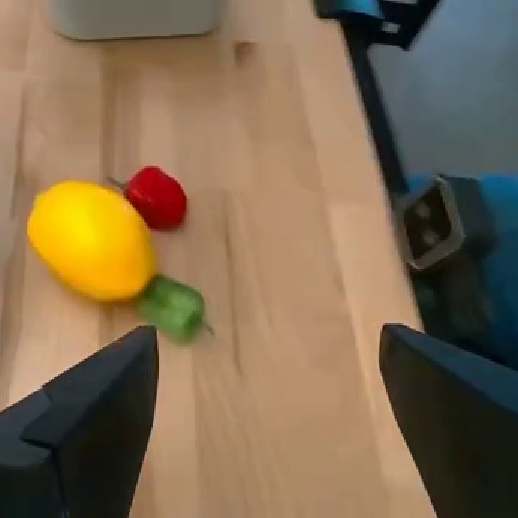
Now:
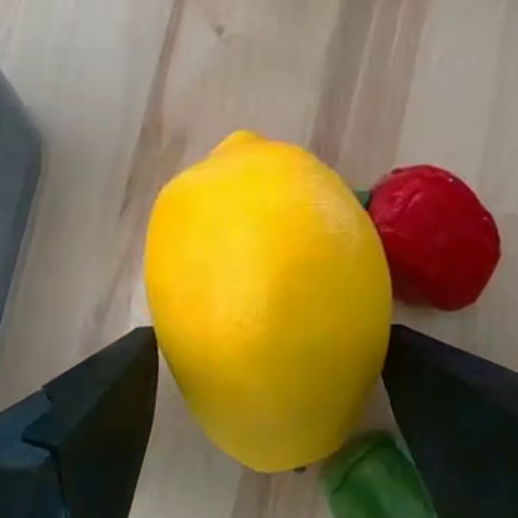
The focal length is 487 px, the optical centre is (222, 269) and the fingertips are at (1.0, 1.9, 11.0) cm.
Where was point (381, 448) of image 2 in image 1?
[160, 279]
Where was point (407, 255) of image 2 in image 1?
[148, 208]
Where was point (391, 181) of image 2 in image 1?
[136, 178]
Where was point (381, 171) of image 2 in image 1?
[132, 175]
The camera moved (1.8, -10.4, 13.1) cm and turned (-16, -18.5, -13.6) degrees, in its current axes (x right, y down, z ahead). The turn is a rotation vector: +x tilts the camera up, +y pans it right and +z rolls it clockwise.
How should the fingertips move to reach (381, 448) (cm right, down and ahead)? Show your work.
Same point in image 1: (160, 279)
Lens distortion: small
Without the rotation = (160, 279) rotated by (16, 18.5, 13.6) degrees = (335, 143)
Disparity in y = 143 - 448 = -305 px
Pixels from centre = 143 - 269 = -126 px
Depth = (focal length * move down - pixels from centre * move ahead) / disparity = (487 * (-10.4) - (-126) * 13.1) / (-305) = (-5064.8 - (-1650.6)) / (-305) = -3414.2 / (-305) = 11.2 cm
Right of the camera = (x - centre x) * depth / focal length = (381 - 222) * 11.2 / 487 = 3.7 cm
Down from the camera = (y - centre y) * depth / focal length = (448 - 269) * 11.2 / 487 = 4.1 cm
Offset = (right, down, depth) - fingertips = (3.7, 4.1, 11.2) - (1.0, 1.9, 11.0) = (2.7, 2.2, 0.2) cm
Would closing now pinch that exact spot? no
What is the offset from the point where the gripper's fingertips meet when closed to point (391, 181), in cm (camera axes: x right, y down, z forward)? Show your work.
Same point in image 1: (136, 178)
Lens distortion: small
Without the rotation = (136, 178) rotated by (16, 18.5, 13.6) degrees = (338, 24)
Disparity in y = 24 - 181 = -157 px
Pixels from centre = 24 - 269 = -245 px
Depth = (focal length * move down - pixels from centre * move ahead) / disparity = (487 * (-10.4) - (-245) * 13.1) / (-157) = (-5064.8 - (-3209.5)) / (-157) = -1855.3 / (-157) = 11.8 cm
Right of the camera = (x - centre x) * depth / focal length = (391 - 222) * 11.8 / 487 = 4.1 cm
Down from the camera = (y - centre y) * depth / focal length = (181 - 269) * 11.8 / 487 = -2.1 cm
Offset = (right, down, depth) - fingertips = (4.1, -2.1, 11.8) - (1.0, 1.9, 11.0) = (3.1, -4.0, 0.8) cm
Would closing now pinch that exact spot? no
